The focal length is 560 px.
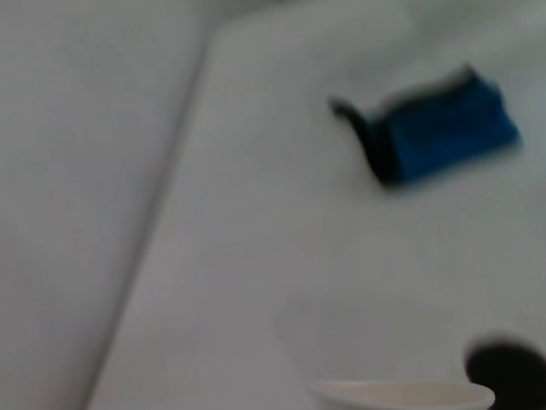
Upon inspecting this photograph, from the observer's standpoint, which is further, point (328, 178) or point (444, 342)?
point (328, 178)

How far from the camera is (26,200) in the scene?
0.427m

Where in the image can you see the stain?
[513, 377]

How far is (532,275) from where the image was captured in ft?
1.211

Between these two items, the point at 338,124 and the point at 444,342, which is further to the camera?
the point at 338,124

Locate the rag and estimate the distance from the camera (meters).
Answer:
(439, 126), 0.483 meters

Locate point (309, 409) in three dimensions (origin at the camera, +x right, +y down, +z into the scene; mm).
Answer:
(23, 131, 358)

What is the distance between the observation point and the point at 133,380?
16.82 inches

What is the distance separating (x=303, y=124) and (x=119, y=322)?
274mm

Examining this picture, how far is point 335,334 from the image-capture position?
391 millimetres

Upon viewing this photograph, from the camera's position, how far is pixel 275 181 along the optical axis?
0.541 m

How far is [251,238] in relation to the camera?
19.48 inches

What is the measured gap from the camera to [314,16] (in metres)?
0.773

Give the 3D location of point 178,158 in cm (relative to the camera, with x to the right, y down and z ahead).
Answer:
(-10.8, -5.3, 63.8)

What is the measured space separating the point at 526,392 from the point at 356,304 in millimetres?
124

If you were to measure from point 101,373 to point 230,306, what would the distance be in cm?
11.5

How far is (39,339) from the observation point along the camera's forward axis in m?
0.417

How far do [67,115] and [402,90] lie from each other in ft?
1.069
